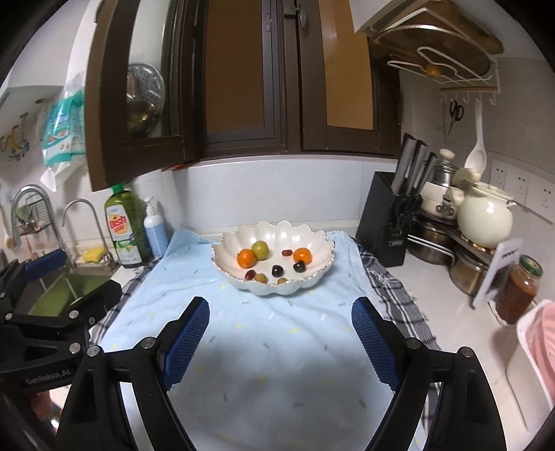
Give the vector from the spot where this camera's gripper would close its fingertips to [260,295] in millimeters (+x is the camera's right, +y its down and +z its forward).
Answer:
(-43, 80, 302)

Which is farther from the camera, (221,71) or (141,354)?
(221,71)

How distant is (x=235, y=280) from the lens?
393mm

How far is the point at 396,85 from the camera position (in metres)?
0.510

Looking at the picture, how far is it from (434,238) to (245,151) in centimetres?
62.2

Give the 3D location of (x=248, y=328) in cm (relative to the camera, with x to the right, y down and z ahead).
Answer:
(-5.6, 15.7, 35.2)

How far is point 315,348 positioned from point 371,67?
0.815m

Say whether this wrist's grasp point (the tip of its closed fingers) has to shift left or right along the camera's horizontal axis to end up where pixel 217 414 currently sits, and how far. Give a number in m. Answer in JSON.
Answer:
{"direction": "left", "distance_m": 0.084}

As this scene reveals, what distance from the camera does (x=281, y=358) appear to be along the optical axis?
0.293m

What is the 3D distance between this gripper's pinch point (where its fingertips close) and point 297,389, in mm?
207

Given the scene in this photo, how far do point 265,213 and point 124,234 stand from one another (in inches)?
16.42

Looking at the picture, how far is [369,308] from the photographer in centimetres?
10.0

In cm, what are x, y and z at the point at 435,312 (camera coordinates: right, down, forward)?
(32.6, 15.4, 34.4)

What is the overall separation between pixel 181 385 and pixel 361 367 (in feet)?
0.884

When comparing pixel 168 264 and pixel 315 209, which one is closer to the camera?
pixel 168 264

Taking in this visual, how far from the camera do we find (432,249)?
486 mm

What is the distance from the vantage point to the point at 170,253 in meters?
0.573

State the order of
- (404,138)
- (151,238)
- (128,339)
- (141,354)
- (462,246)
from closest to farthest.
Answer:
1. (141,354)
2. (128,339)
3. (404,138)
4. (462,246)
5. (151,238)

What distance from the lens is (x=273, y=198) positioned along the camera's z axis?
599 millimetres

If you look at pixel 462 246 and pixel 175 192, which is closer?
pixel 462 246

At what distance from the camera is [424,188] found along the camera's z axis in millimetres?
476

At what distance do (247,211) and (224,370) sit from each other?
0.437m

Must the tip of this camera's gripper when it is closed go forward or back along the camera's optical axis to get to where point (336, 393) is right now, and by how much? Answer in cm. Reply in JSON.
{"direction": "forward", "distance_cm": 10.1}

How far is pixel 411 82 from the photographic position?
0.457 m

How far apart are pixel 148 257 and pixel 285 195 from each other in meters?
0.449

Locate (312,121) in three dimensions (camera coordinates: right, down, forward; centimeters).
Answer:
(9.5, -35.1, 56.5)

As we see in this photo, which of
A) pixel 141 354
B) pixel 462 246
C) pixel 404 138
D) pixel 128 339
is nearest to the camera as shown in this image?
pixel 141 354
